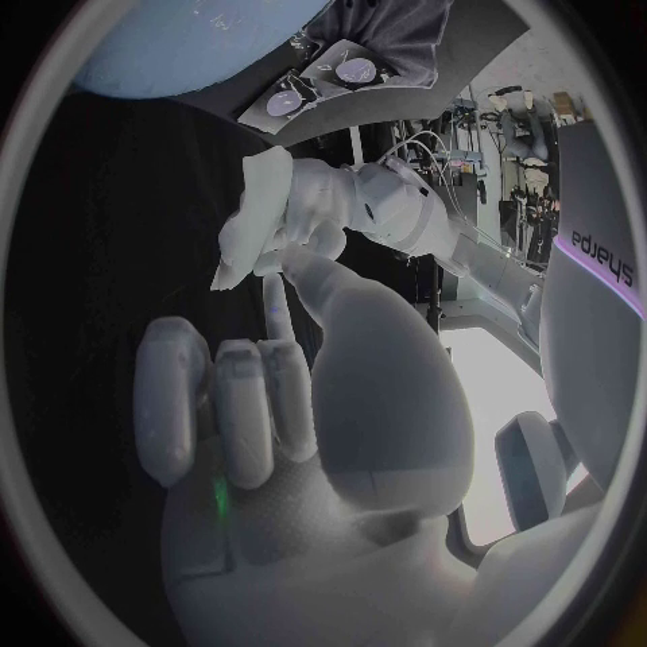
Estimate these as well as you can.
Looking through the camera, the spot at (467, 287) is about 2441 mm away.
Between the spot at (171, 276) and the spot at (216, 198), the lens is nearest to the spot at (171, 276).
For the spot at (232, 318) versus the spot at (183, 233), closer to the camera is the spot at (183, 233).
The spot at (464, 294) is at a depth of 2518 mm.
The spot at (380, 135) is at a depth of 1402 mm.
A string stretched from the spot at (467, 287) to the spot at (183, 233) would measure 3569 mm.
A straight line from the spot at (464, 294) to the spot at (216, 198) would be 3504 mm long.
